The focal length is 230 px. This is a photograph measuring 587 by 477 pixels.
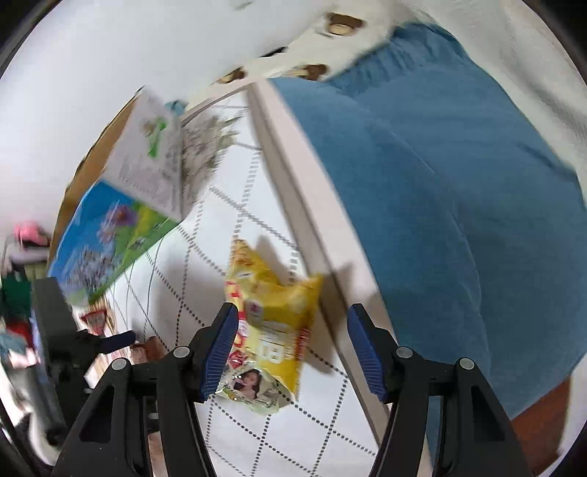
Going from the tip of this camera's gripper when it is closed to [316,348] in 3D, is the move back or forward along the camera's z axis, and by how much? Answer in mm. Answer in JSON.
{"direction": "forward", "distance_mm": 28}

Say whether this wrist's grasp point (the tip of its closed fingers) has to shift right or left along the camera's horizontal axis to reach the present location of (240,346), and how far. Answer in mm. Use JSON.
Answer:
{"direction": "left", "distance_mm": 41}

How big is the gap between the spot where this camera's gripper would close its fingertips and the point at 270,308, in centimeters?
2.4

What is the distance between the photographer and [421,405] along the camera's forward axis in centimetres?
4.8

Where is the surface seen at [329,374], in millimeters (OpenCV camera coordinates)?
(28, 96, 154)

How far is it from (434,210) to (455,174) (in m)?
0.376

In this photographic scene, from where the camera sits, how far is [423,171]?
0.166 m

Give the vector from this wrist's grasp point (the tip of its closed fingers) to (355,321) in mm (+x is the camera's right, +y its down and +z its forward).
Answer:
(29, -1, -26)

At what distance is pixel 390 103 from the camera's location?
51.3cm

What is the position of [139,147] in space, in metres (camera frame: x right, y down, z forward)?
(-0.164, -0.108, 0.183)

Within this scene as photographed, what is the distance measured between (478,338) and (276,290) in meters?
0.174

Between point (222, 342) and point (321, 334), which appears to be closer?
point (222, 342)

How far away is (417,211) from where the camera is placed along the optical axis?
160mm

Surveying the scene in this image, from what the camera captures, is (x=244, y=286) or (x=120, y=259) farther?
(x=120, y=259)

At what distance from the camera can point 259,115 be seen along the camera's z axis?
0.213m

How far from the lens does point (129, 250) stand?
0.746 feet

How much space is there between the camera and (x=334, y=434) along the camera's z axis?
152mm

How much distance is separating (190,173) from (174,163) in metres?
0.033

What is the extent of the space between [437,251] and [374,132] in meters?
0.117

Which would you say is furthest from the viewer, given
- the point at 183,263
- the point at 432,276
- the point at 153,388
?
the point at 183,263

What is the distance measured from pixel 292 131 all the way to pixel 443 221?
0.155 meters

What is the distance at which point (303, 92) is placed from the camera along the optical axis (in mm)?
209

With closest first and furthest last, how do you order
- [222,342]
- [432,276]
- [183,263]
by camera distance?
[222,342] < [432,276] < [183,263]

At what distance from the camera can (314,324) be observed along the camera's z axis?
15.9 centimetres

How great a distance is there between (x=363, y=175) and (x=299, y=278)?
0.311ft

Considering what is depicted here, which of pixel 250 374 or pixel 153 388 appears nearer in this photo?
pixel 153 388

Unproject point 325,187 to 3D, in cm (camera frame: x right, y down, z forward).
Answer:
(2.4, -4.6, 16.6)
